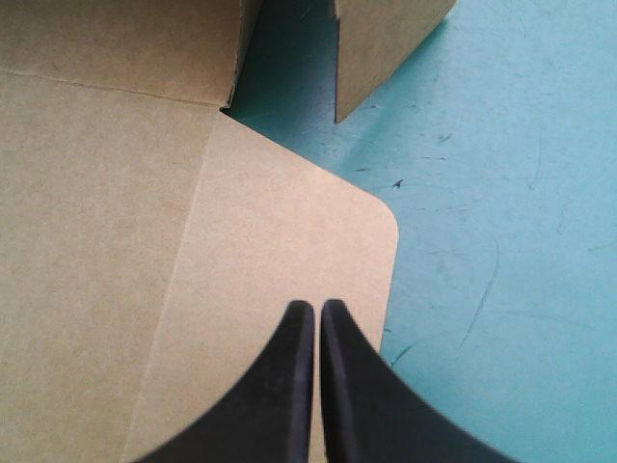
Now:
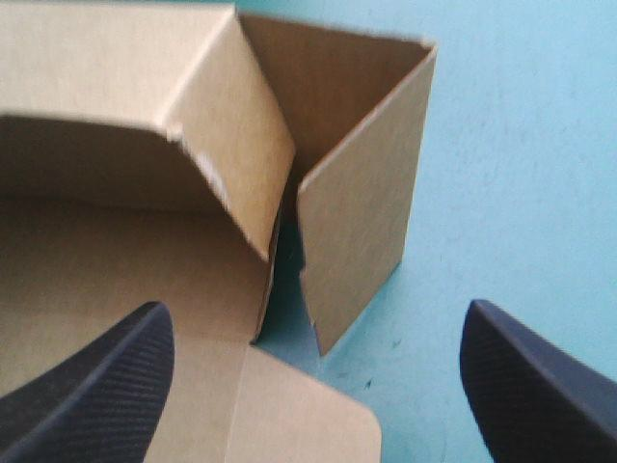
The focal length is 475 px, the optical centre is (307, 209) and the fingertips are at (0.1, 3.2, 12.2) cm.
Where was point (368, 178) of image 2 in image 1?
out of view
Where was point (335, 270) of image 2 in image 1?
out of view
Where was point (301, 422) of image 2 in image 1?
[289, 212]
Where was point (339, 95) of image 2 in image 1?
out of view
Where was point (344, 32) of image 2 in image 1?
out of view
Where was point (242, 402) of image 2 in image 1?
[207, 182]
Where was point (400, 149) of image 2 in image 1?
out of view
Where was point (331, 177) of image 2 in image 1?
out of view
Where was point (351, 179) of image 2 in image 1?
out of view
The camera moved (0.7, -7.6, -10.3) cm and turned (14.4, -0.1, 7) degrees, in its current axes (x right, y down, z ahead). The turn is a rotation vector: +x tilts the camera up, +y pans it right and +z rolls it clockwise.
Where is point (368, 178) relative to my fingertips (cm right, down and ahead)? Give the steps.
In image 1: out of view, so can't triangulate
Estimated depth: about 23.1 cm
Right of the camera = (x - centre x) * depth / focal length = (368 - 307) * 23.1 / 475 = 3.0 cm
Down from the camera = (y - centre y) * depth / focal length = (178 - 209) * 23.1 / 475 = -1.5 cm
Offset = (right, down, depth) - fingertips = (3.0, -1.5, 23.1) - (0.1, 3.2, 12.2) = (2.9, -4.7, 10.9) cm
Between the fingers? no
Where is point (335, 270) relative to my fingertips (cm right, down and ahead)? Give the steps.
In image 1: out of view, so can't triangulate
Estimated depth: about 25.5 cm
Right of the camera = (x - centre x) * depth / focal length = (335 - 307) * 25.5 / 475 = 1.5 cm
Down from the camera = (y - centre y) * depth / focal length = (270 - 209) * 25.5 / 475 = 3.3 cm
Offset = (right, down, depth) - fingertips = (1.5, 3.3, 25.5) - (0.1, 3.2, 12.2) = (1.4, 0.1, 13.3) cm
Between the fingers? no
